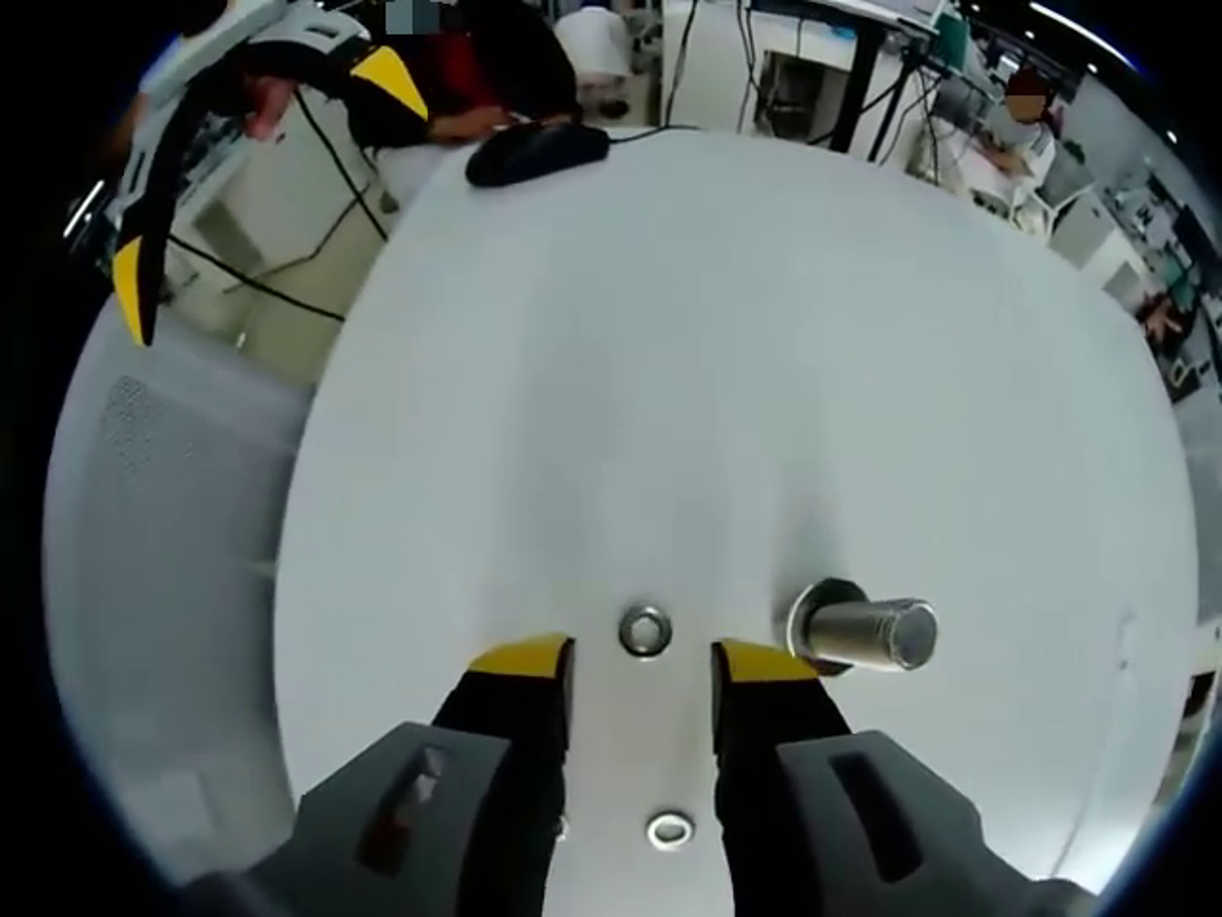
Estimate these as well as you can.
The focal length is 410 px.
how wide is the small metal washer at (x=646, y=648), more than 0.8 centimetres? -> yes
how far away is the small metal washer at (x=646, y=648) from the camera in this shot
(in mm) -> 134 millimetres
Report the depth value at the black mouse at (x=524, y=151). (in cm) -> 21.6 centimetres
